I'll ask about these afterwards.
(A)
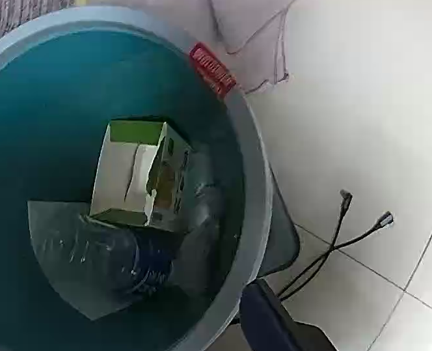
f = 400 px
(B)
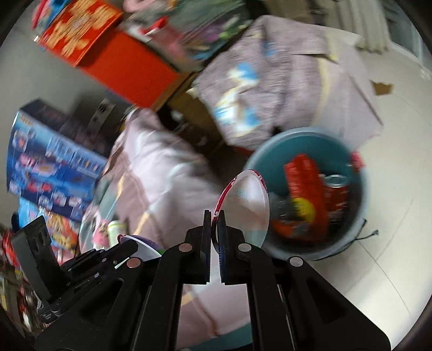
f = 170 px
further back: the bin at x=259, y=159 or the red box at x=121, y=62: The red box
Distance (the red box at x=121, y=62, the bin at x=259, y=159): 56.8 centimeters
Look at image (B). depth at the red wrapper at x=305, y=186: 32.5 centimeters
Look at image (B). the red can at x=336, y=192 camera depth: 25.3 centimeters
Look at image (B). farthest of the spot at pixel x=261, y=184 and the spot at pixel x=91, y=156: The spot at pixel x=91, y=156
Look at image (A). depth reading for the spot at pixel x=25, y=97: 27.4 centimeters
